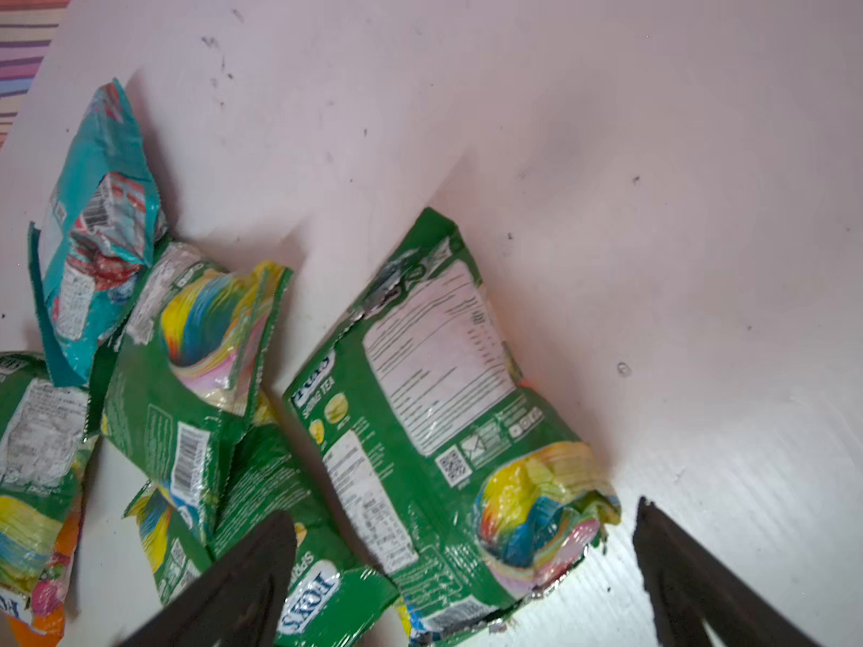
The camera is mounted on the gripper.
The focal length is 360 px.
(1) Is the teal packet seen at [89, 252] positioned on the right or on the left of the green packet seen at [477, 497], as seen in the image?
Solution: left
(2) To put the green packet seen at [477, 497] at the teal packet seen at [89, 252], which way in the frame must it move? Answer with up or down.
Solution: up
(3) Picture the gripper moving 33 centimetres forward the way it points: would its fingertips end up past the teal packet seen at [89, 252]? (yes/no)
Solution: Yes
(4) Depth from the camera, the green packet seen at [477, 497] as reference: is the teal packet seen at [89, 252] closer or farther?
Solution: farther
